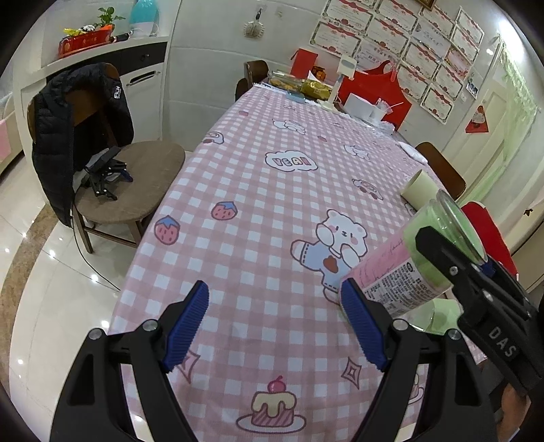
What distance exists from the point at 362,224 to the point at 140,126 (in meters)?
1.33

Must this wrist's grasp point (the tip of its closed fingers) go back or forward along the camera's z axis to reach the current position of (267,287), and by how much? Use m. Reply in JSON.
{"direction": "forward", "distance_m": 0.054}

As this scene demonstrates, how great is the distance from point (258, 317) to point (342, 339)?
0.08m

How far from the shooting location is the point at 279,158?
0.33m

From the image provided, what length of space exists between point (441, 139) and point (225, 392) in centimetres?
183.1

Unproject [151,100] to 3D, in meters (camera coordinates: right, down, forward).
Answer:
(-0.765, -0.793, 0.983)

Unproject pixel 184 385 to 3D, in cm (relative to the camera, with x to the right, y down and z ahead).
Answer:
(-6.5, 11.5, 11.0)

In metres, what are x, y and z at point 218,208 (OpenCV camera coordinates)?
(-0.061, -0.020, 0.225)

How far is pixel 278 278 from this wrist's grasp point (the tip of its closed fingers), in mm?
65

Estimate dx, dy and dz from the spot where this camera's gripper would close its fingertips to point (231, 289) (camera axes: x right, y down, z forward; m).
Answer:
(-0.036, 0.019, 0.042)

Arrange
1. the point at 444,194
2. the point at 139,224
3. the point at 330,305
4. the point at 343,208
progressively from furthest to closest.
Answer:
the point at 139,224
the point at 343,208
the point at 330,305
the point at 444,194

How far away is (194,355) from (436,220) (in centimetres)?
19.3

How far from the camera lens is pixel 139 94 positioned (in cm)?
83.1

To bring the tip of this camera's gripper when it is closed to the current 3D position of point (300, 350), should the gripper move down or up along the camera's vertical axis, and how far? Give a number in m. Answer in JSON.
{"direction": "down", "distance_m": 0.069}

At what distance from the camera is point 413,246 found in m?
0.12

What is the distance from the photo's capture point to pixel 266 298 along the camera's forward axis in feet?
0.58

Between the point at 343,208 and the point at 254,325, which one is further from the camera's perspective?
the point at 343,208

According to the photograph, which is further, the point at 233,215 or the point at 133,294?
the point at 233,215

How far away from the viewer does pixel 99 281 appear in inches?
27.51

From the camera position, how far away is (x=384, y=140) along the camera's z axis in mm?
672

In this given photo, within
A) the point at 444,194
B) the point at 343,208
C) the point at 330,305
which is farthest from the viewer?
the point at 343,208

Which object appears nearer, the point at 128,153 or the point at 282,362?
the point at 282,362

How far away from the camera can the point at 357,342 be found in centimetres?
17.1

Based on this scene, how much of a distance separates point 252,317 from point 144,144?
2.903ft

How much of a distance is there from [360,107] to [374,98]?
9.75 inches

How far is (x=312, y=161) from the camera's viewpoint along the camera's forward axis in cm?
35.7

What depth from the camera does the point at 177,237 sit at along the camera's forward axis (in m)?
0.19
